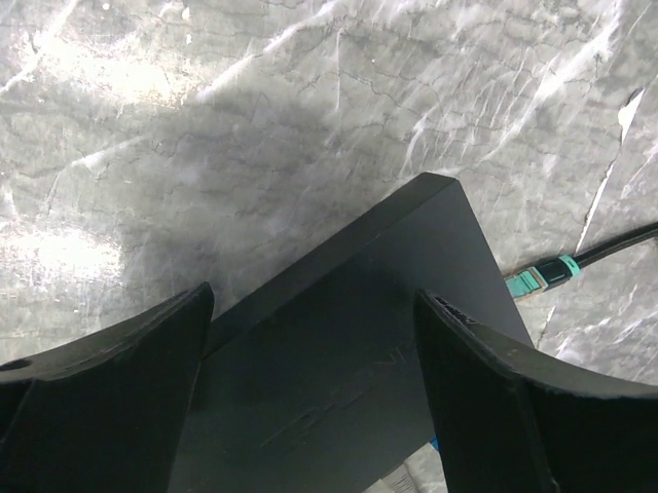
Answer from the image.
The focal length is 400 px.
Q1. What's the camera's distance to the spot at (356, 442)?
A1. 16.7 cm

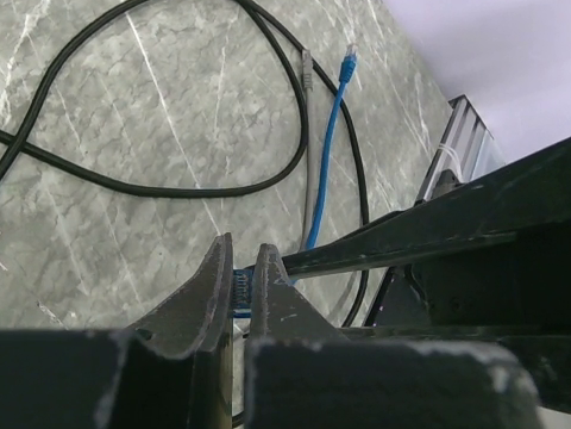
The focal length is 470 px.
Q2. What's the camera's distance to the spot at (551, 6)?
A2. 61.4 cm

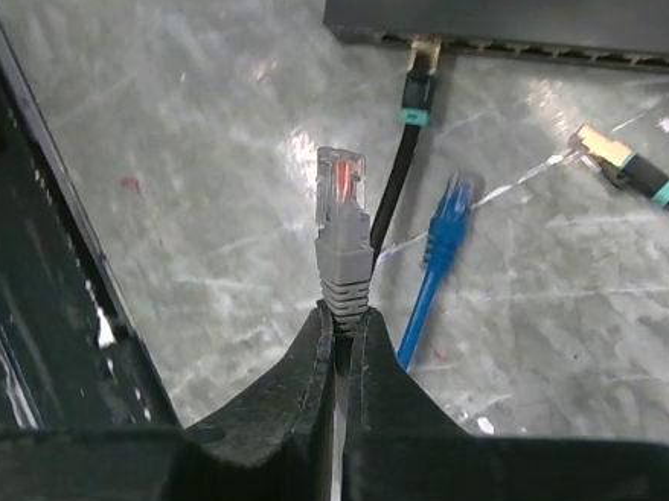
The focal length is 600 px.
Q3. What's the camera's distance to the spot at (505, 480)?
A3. 3.2 cm

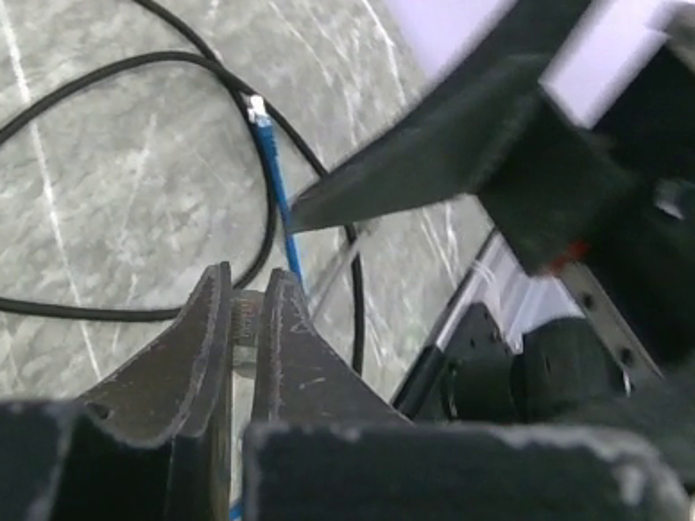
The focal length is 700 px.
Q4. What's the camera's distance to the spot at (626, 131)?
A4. 21.7 cm

